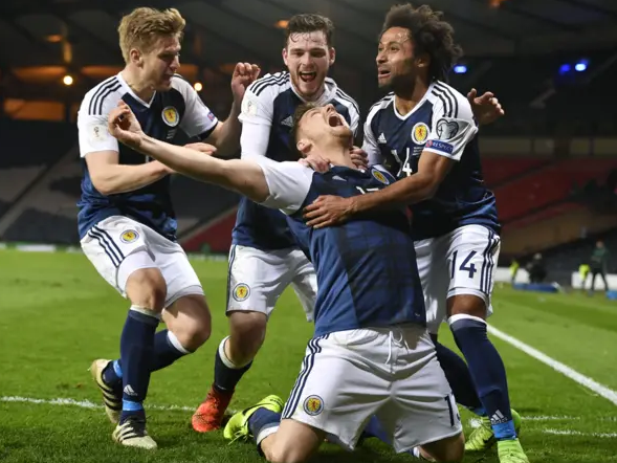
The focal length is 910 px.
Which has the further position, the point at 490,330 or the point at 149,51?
the point at 490,330

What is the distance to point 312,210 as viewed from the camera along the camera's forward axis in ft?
13.3

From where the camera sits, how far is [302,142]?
4319 millimetres

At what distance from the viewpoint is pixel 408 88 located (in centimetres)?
468

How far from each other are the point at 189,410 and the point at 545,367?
4.22 meters

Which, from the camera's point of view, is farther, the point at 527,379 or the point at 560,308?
the point at 560,308

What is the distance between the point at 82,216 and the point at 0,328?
5553 millimetres

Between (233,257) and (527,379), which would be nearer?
(233,257)

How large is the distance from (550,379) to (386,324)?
456cm

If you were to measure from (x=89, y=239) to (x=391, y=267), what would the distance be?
1841 millimetres

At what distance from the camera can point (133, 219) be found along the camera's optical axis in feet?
16.5

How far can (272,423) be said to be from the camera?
4.21 meters

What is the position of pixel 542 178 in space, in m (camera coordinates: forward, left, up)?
(34.61, -8.89, 2.01)

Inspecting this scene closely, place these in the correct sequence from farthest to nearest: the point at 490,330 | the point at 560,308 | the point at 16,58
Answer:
the point at 16,58, the point at 560,308, the point at 490,330

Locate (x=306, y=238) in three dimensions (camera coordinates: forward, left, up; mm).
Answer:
(4219, 10, -31)

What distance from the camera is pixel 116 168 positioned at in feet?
15.0

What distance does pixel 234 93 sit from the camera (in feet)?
18.3

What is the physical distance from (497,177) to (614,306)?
17.7 meters

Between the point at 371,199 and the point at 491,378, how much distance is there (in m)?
0.98

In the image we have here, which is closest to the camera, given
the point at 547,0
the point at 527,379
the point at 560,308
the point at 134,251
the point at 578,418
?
the point at 134,251

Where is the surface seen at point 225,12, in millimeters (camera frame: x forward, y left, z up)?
(34179, 3103, 8230)

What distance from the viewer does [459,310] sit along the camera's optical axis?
4348 mm

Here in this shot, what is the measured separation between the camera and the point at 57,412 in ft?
18.1
